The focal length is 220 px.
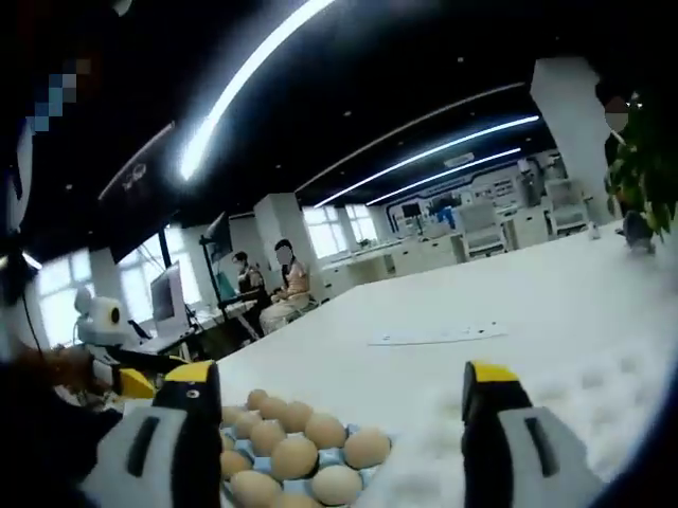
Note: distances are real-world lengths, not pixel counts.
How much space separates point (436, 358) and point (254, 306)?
222.8 cm

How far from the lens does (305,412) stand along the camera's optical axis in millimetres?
204

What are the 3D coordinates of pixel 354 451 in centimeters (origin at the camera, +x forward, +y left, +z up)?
(13.9, -1.1, -16.1)

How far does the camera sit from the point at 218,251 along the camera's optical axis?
5.512 ft

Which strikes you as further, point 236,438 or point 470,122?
point 470,122

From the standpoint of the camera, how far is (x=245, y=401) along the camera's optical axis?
32.4 cm

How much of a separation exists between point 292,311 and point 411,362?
2040 mm

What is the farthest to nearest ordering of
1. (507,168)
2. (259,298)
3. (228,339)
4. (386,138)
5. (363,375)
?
1. (507,168)
2. (386,138)
3. (259,298)
4. (228,339)
5. (363,375)

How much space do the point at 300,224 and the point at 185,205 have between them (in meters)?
2.449

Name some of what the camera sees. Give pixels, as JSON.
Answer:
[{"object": "white tray", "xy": [593, 407]}]

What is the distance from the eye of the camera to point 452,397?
0.674 ft

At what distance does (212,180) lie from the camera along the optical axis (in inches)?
118.45

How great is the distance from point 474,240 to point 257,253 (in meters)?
4.312

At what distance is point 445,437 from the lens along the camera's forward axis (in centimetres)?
15.0

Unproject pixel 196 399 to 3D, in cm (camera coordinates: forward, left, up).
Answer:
(6.4, 6.0, -5.7)

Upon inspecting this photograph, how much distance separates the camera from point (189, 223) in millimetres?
3762

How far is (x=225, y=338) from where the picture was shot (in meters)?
1.853

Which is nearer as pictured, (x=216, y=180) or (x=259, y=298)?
(x=259, y=298)
